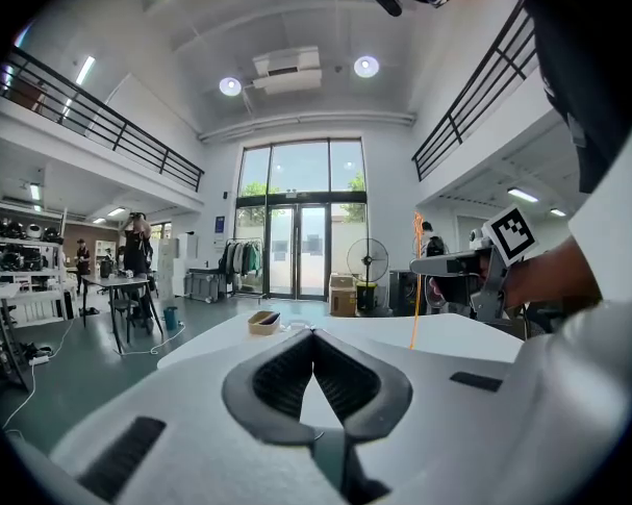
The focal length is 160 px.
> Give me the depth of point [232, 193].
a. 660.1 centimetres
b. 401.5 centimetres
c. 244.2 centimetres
b
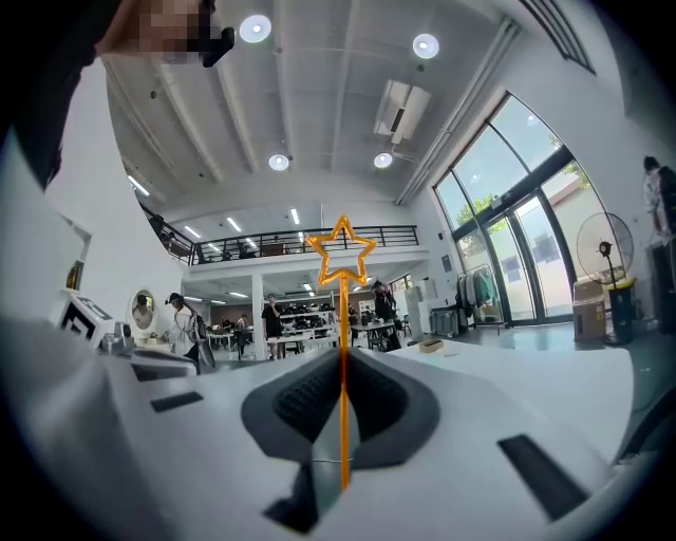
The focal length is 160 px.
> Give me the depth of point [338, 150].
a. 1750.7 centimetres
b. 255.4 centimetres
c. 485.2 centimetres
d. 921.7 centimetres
c
